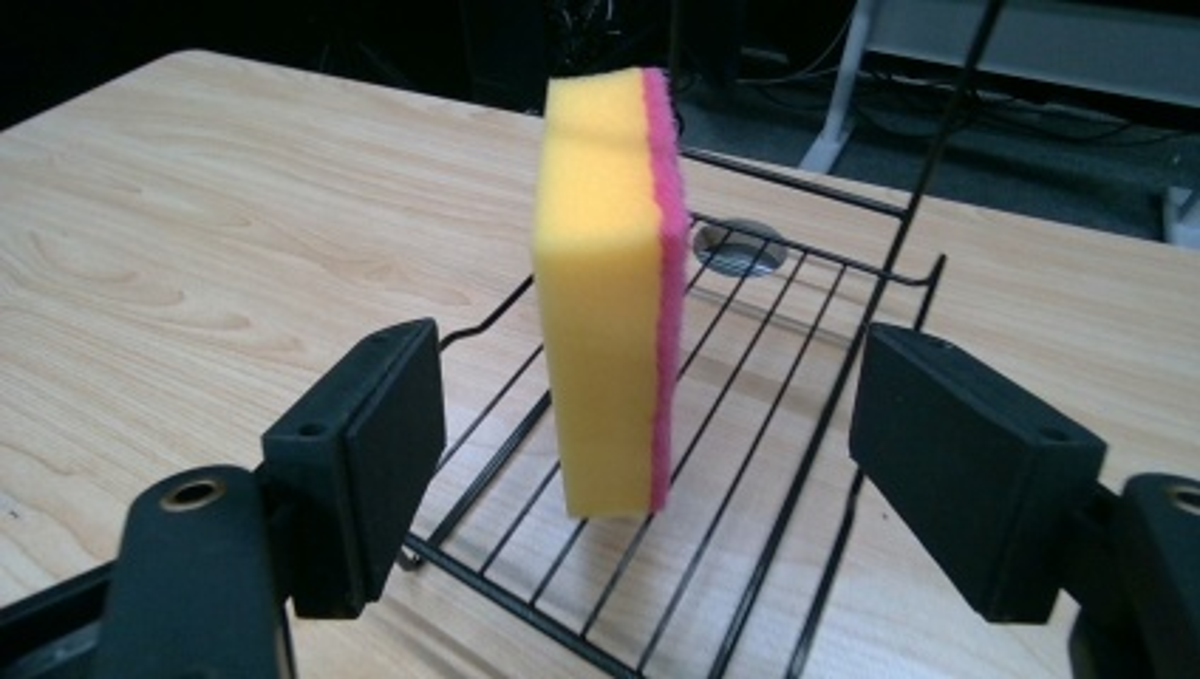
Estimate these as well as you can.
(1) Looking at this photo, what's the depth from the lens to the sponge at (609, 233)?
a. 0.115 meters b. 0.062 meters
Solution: a
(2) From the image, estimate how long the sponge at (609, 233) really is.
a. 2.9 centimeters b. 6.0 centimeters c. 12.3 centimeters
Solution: c
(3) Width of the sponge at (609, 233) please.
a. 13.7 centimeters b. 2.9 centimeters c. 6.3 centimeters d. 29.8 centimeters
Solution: b
